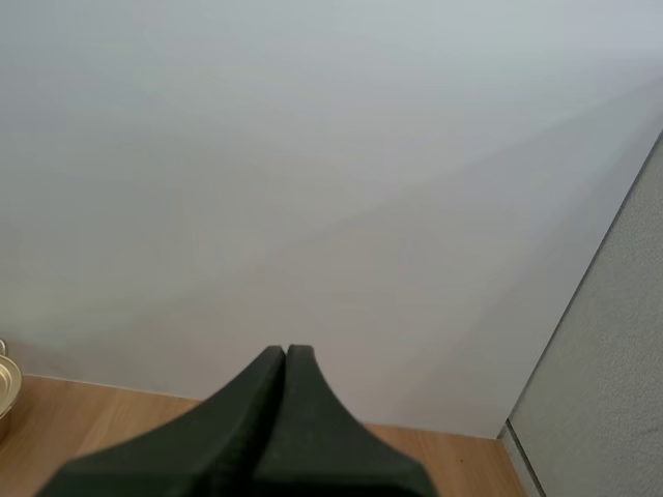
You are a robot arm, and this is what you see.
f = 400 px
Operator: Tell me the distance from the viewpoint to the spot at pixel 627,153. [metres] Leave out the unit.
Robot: 0.506
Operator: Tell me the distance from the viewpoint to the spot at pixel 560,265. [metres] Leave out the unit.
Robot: 0.574
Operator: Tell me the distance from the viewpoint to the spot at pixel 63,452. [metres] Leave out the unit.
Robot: 0.555
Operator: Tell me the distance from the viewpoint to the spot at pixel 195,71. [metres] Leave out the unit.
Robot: 0.447
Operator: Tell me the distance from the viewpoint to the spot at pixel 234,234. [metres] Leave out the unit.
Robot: 0.538
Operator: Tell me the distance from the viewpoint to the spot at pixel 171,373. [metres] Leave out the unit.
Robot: 0.649
